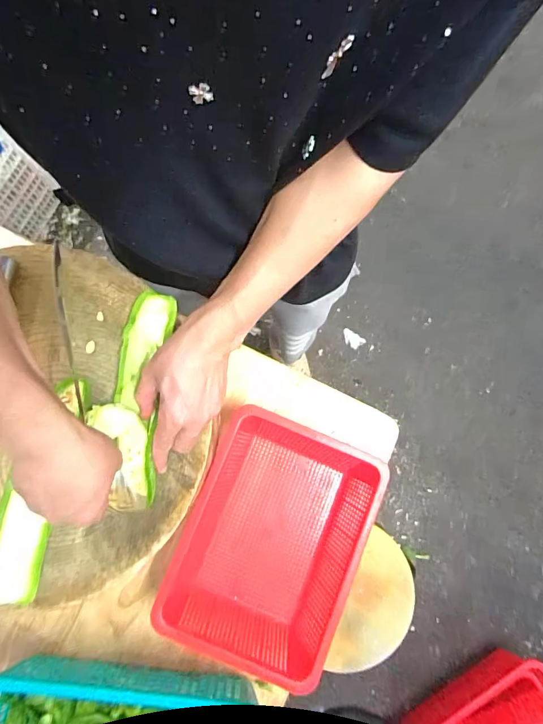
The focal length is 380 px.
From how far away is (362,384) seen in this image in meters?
1.401

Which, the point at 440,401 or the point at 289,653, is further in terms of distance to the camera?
the point at 440,401

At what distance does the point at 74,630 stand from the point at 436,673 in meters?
1.197

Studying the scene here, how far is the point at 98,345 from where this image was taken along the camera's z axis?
0.461 metres

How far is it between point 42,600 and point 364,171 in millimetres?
529

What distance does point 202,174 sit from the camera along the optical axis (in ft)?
1.026

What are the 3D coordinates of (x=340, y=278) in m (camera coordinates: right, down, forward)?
(0.104, -0.127, 0.582)

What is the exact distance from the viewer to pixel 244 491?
0.580 meters

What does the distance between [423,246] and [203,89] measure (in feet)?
4.643

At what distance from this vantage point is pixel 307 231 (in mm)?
328

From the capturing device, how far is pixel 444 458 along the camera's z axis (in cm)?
137.9

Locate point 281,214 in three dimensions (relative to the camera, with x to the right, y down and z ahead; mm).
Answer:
(9, -129, 334)

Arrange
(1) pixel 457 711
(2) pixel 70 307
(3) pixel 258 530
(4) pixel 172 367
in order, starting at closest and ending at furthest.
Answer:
(4) pixel 172 367 < (2) pixel 70 307 < (3) pixel 258 530 < (1) pixel 457 711

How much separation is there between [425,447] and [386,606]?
652mm

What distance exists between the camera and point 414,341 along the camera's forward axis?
142.9 centimetres

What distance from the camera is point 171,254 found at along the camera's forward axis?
0.368 m

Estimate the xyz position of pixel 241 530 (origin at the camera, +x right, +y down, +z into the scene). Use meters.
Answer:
(-0.045, 0.252, 0.573)

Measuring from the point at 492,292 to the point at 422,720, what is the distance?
1.487m

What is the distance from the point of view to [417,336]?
1.434 meters

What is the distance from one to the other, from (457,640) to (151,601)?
3.797ft

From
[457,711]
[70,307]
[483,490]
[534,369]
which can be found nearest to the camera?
[70,307]

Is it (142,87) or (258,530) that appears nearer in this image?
(142,87)

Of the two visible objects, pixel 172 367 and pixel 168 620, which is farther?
pixel 168 620
